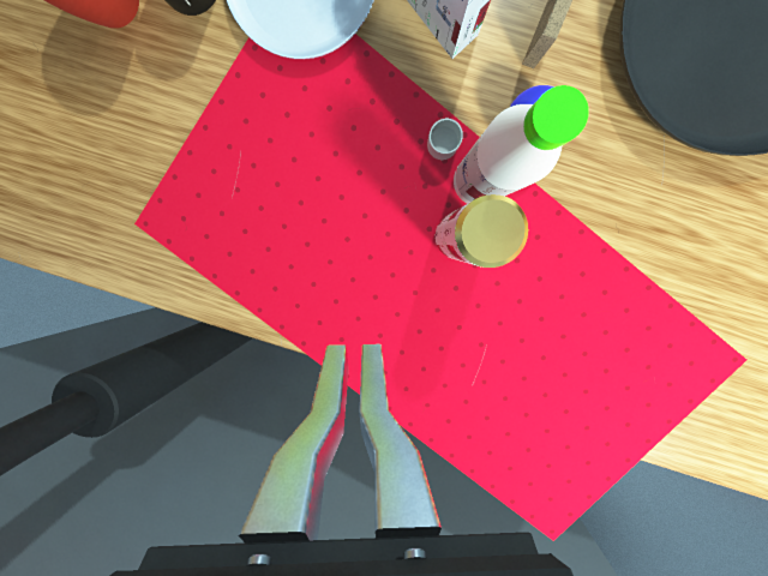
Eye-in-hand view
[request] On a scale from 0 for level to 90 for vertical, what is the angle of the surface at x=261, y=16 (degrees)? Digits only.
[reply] 1
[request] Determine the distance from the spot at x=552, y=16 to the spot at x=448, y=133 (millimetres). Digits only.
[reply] 126
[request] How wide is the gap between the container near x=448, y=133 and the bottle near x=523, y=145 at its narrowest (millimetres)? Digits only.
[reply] 12
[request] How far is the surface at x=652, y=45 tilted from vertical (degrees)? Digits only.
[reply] 90
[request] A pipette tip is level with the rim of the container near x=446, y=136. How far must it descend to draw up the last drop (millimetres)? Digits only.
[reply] 18
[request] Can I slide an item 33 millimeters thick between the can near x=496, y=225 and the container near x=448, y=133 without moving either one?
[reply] Yes.
